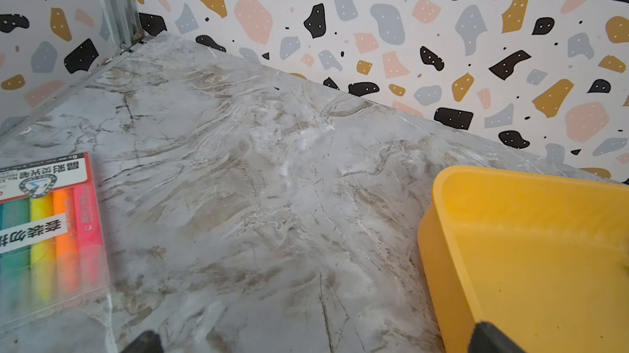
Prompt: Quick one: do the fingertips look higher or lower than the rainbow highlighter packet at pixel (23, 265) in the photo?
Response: lower

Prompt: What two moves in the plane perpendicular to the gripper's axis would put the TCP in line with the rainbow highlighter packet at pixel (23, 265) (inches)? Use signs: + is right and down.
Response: -7.9, 2.5

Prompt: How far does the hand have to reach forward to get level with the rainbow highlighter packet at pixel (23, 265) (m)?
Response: 0.101

